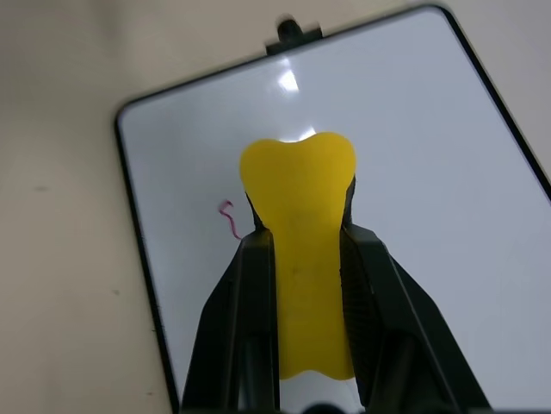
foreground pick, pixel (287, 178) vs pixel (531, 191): pixel (287, 178)
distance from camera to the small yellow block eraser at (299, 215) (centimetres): 10
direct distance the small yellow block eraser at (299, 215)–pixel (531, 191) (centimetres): 14
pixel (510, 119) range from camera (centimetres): 17
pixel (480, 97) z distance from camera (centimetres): 18
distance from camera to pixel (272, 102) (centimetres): 18
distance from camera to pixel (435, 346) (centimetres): 6
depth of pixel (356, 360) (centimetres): 7
